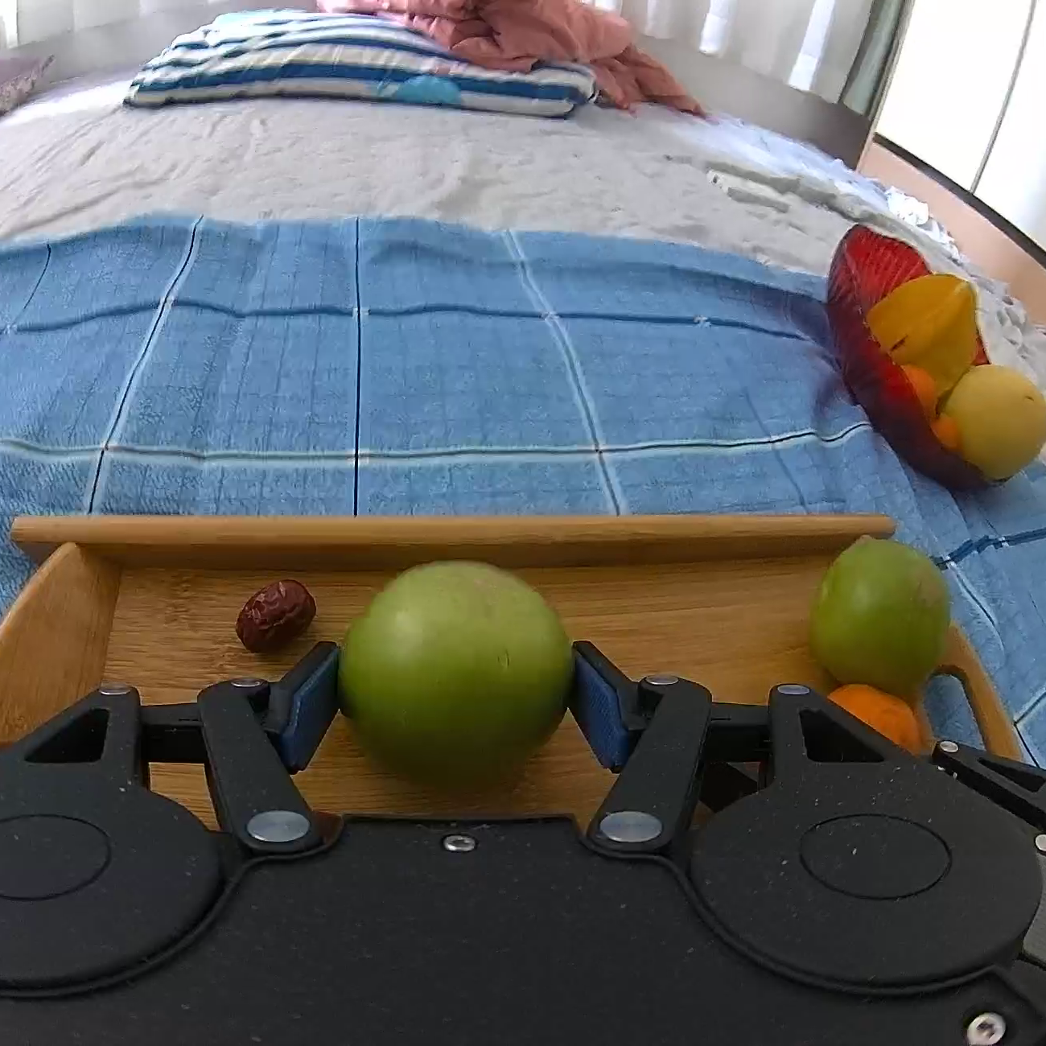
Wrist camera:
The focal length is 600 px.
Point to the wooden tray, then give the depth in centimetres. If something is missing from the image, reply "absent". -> (446, 536), 20.0 centimetres
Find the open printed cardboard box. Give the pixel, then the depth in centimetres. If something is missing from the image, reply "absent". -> absent
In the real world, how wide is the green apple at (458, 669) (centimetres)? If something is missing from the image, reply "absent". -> roughly 5.1 centimetres
